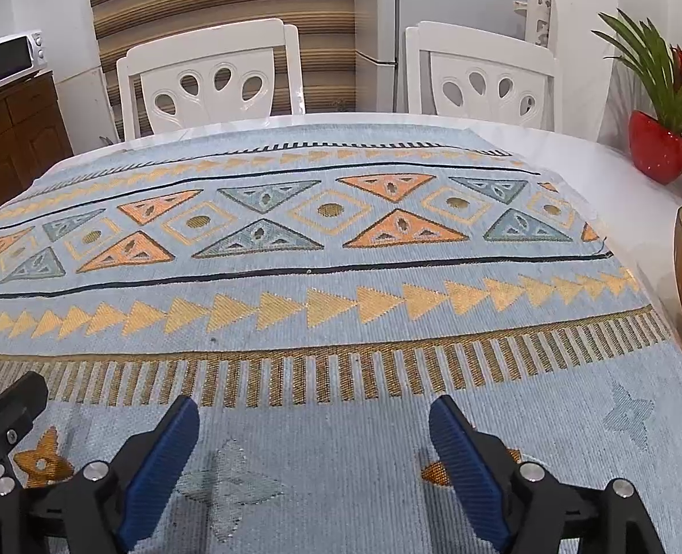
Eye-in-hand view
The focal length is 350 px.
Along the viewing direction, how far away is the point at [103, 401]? about 0.14 m
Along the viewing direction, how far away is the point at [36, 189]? about 0.37 m
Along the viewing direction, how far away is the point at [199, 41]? about 0.54 m
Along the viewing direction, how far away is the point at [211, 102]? about 0.60 m
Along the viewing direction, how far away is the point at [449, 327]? about 0.18 m
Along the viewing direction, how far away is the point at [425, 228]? about 0.25 m
